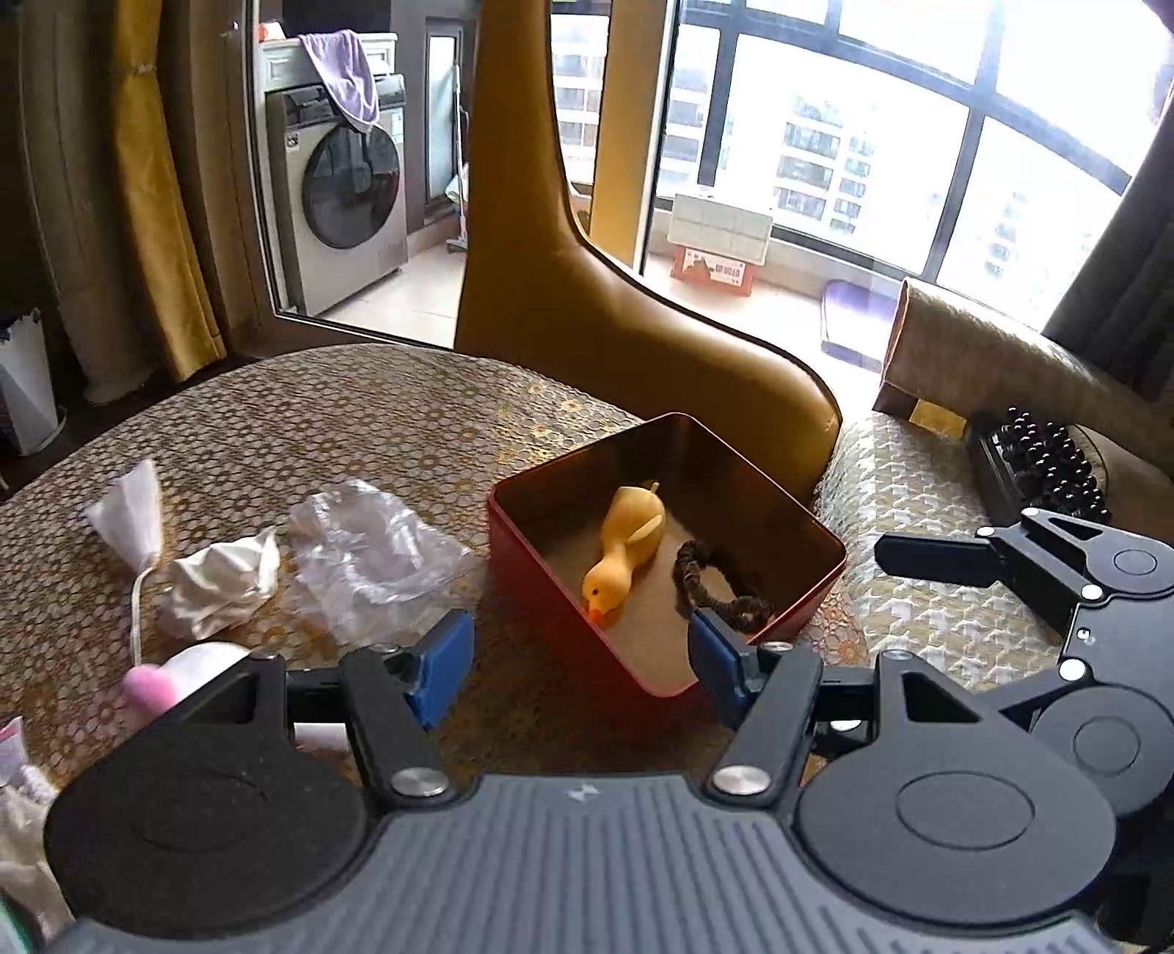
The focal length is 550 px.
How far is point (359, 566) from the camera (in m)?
0.357
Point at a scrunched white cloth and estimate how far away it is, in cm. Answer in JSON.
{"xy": [219, 587], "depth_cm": 30.3}
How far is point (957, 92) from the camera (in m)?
1.377
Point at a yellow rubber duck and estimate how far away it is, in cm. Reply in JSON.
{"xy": [624, 547], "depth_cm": 36.1}
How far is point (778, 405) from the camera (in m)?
0.716
